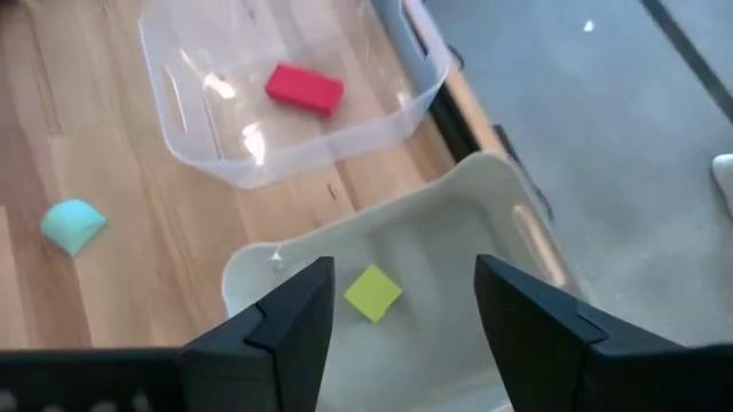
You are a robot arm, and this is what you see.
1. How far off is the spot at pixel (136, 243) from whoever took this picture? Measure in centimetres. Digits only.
30.3
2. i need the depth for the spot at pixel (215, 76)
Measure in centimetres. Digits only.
34.7
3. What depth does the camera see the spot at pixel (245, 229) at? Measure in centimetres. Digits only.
30.9
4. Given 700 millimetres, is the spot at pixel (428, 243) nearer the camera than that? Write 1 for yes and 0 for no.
1
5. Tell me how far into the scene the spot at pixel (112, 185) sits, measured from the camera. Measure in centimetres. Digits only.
31.5
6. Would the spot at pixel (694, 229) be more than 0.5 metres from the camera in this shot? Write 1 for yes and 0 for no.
1
